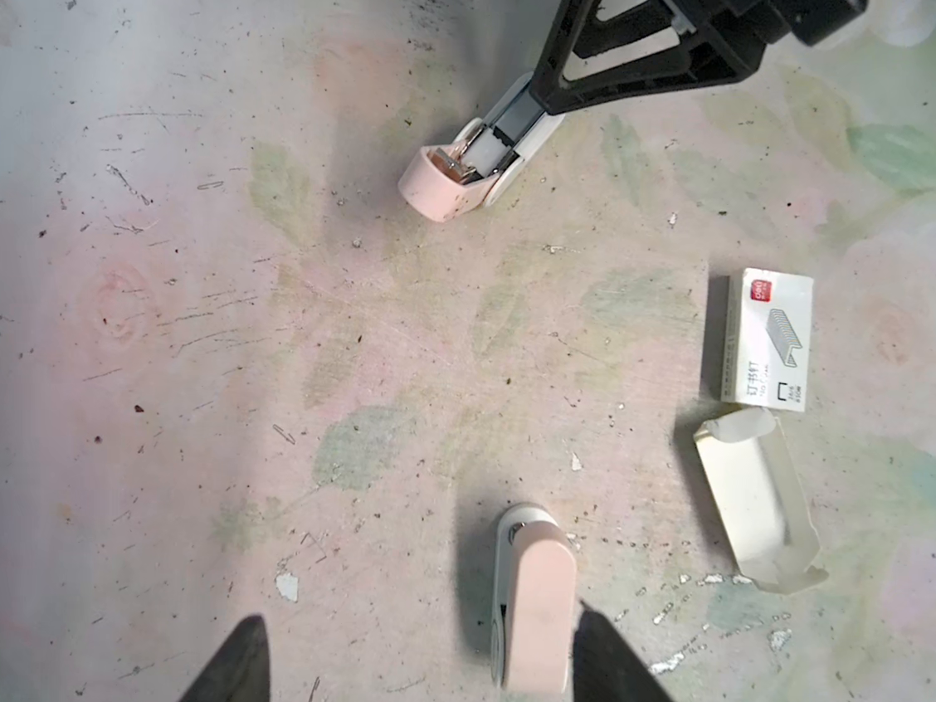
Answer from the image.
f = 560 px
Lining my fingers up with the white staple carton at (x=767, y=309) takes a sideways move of 152 millimeters to the right.
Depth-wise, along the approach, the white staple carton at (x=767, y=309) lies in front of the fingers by 151 millimeters.
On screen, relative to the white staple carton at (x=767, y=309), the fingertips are lower.
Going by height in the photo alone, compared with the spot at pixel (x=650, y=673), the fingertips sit higher.
